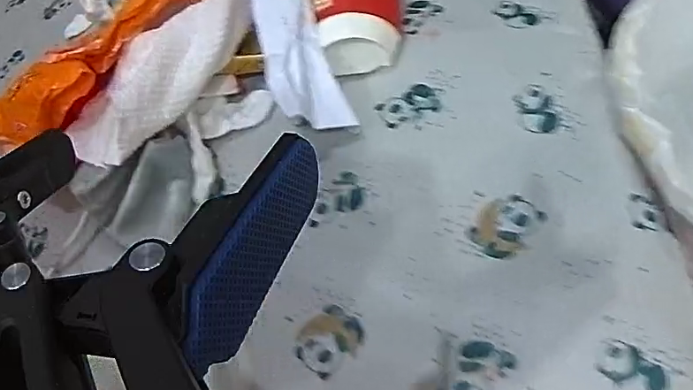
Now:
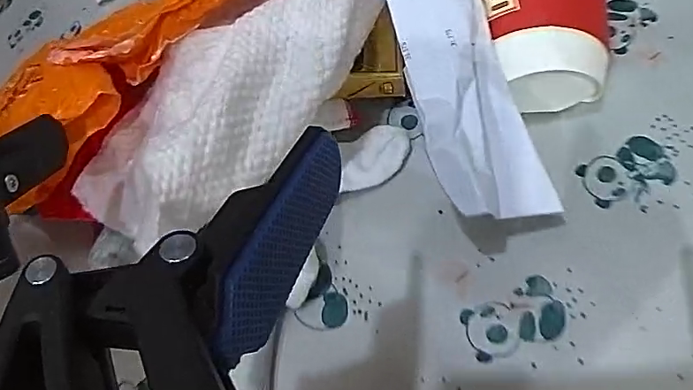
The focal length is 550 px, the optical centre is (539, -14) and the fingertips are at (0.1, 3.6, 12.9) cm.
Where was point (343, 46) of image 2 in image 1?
[226, 33]
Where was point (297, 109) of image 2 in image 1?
[198, 69]
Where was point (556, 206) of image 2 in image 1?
[352, 121]
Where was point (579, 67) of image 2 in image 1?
[368, 36]
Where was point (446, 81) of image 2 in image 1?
[280, 45]
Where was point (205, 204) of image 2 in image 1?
[145, 128]
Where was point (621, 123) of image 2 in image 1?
[408, 77]
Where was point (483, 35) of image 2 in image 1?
[309, 21]
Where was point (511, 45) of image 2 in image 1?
[325, 25]
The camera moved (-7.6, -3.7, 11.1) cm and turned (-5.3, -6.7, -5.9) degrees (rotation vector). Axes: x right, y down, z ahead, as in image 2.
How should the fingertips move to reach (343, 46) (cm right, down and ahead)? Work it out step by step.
In image 1: (226, 33)
Lens distortion: large, but it has little effect on this depth
Without the rotation = (226, 33) rotated by (5.3, 6.7, 5.9) degrees = (306, -47)
Parallax in y = -47 - 46 = -93 px
Pixels from centre = -47 - (-14) = -33 px
Depth = (focal length × move down - pixels from centre × move ahead) / parallax = (550 × (-3.7) - (-33) × 11.1) / (-93) = (-2035 - (-366.3)) / (-93) = -1668.7 / (-93) = 17.9 cm
Right of the camera ≈ -6.8 cm
Down from the camera ≈ 2.1 cm
Offset = (right, down, depth) - fingertips = (-6.8, 2.1, 17.9) - (0.1, 3.6, 12.9) = (-6.9, -1.5, 5.0) cm
If I closed now, would that point be between the fingertips? no
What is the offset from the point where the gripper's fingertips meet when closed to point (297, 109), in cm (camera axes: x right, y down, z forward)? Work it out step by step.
In image 1: (198, 69)
Lens distortion: large, but it has little effect on this depth
Without the rotation = (198, 69) rotated by (5.3, 6.7, 5.9) degrees = (280, -16)
Parallax in y = -16 - 109 = -125 px
Pixels from centre = -16 - (-14) = -2 px
Depth = (focal length × move down - pixels from centre × move ahead) / parallax = (550 × (-3.7) - (-2) × 11.1) / (-125) = (-2035 - (-22.2)) / (-125) = -2012.8 / (-125) = 16.1 cm
Right of the camera ≈ -7.8 cm
Down from the camera ≈ 3.9 cm
Offset = (right, down, depth) - fingertips = (-7.8, 3.9, 16.1) - (0.1, 3.6, 12.9) = (-7.9, 0.3, 3.2) cm
If I closed now, would that point be between the fingertips? no
